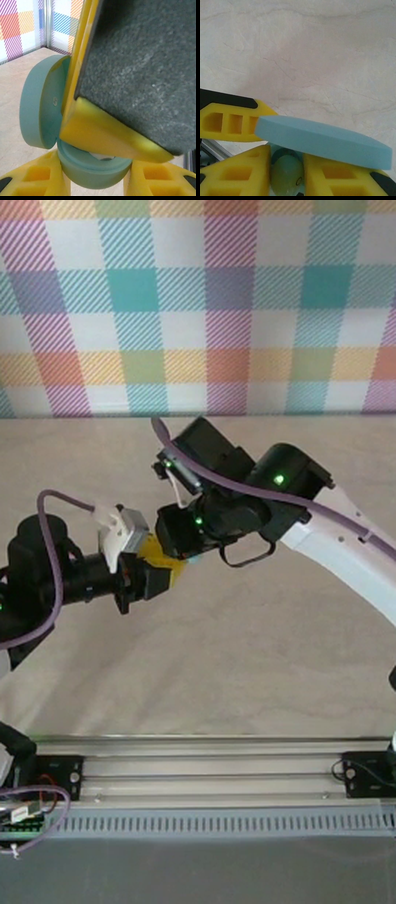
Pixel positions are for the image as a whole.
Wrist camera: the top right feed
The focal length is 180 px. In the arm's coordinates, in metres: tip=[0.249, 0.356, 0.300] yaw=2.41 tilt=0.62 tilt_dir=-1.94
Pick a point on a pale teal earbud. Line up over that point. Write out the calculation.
Pale teal earbud: at (287, 177)
Going straight down, the gripper lands at: (286, 154)
Error right in the image: about 0.003 m
Error up in the image: about -0.008 m
Image right, in the arm's axes = (cos(yaw), sin(yaw)) = (cos(2.41), sin(2.41)) = (-0.744, 0.668)
Image up, in the arm's axes = (-sin(yaw), cos(yaw)) = (-0.668, -0.744)
Move = error right * image right + error up * image up = 0.003 * (-0.744, 0.668) + (-0.008) * (-0.668, -0.744) = (0.003, 0.008) m
New position = tip + move = (0.249, 0.356) + (0.003, 0.008) = (0.252, 0.364) m
Distance to move = sqrt(0.003^2 + 0.008^2) = 0.009 m
Lined up before the move (within 0.02 m)? 0.009 < 0.02, so yes
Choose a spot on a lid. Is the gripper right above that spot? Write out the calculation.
Lid: at (322, 140)
Going straight down, the gripper lands at: (286, 154)
Error right in the image: about 0.020 m
Error up in the image: about 0.012 m
Image right, in the arm's axes = (cos(yaw), sin(yaw)) = (cos(2.41), sin(2.41)) = (-0.744, 0.668)
Image up, in the arm's axes = (-sin(yaw), cos(yaw)) = (-0.668, -0.744)
Move = error right * image right + error up * image up = 0.020 * (-0.744, 0.668) + 0.012 * (-0.668, -0.744) = (-0.023, 0.004) m
New position = tip + move = (0.249, 0.356) + (-0.023, 0.004) = (0.226, 0.360) m
Distance to move = sqrt((-0.023)^2 + 0.004^2) = 0.023 m
Lined up (within 0.02 m)? 0.023 >= 0.02, so no
